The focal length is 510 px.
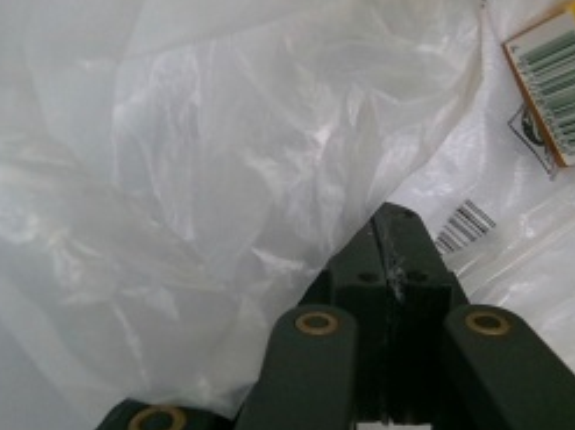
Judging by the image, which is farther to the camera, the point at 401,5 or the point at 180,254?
the point at 401,5

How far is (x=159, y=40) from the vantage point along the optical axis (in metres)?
0.095

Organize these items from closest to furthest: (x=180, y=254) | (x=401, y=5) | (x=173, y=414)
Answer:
(x=173, y=414) < (x=180, y=254) < (x=401, y=5)

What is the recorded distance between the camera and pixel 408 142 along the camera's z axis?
4.42 inches

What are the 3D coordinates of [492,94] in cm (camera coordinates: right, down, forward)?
(5.1, -3.0, 12.3)

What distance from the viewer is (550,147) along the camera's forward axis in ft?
0.430

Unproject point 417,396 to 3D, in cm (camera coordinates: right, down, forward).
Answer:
(2.2, 3.1, 8.2)

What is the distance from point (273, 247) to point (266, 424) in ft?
0.153

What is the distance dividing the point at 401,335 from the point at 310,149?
0.042m

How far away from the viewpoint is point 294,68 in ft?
0.341

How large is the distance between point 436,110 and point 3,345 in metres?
0.097

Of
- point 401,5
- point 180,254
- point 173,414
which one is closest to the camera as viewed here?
point 173,414

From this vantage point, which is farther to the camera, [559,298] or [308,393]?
[559,298]

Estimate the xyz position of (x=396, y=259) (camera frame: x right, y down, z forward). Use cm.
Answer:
(2.0, 0.8, 9.0)

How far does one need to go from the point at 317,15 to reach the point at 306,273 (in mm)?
53

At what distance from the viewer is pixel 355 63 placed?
11.1cm

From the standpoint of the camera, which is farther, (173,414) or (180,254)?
(180,254)

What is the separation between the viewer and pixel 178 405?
2.46 inches

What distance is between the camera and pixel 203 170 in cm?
9.8

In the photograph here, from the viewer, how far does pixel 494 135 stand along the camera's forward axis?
0.397 ft

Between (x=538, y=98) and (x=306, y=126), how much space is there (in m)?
0.073

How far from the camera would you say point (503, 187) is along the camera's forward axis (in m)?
0.122
